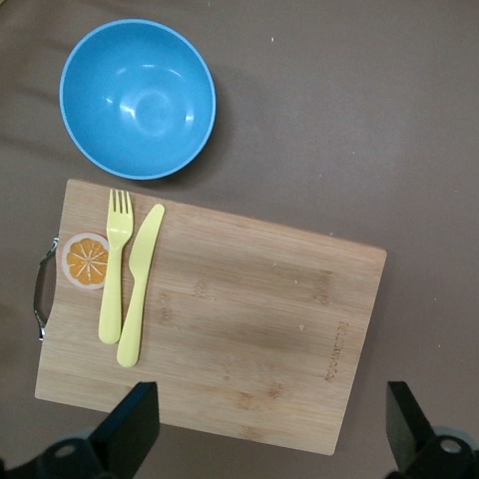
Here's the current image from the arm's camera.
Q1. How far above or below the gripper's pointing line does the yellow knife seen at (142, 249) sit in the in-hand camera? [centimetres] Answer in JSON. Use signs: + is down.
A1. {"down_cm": -3.6}

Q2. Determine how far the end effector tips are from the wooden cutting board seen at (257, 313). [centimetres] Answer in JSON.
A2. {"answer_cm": 24.1}

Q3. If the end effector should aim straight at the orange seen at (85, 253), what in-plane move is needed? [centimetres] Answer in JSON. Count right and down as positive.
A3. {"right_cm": -20.4, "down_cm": -3.2}

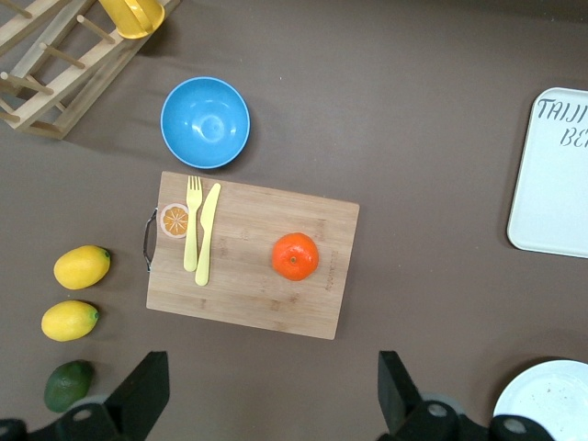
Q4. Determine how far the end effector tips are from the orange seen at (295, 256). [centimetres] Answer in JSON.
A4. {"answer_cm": 37.5}

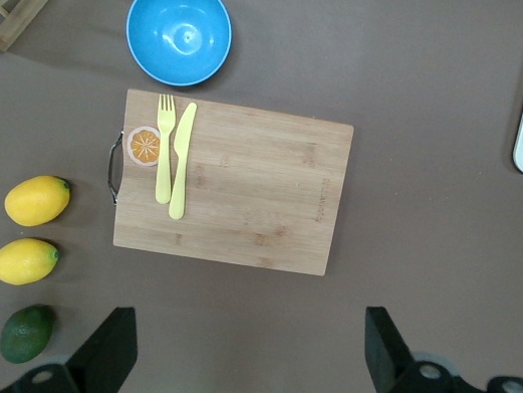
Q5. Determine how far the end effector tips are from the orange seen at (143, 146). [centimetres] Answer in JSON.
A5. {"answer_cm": 44.9}

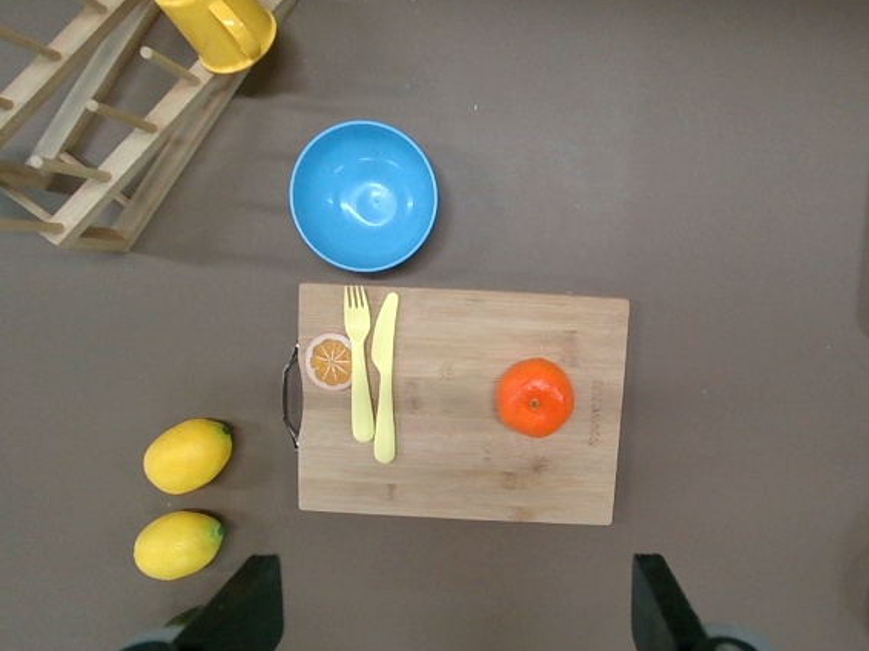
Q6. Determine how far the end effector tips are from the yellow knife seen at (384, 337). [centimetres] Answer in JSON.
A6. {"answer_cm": 44.8}

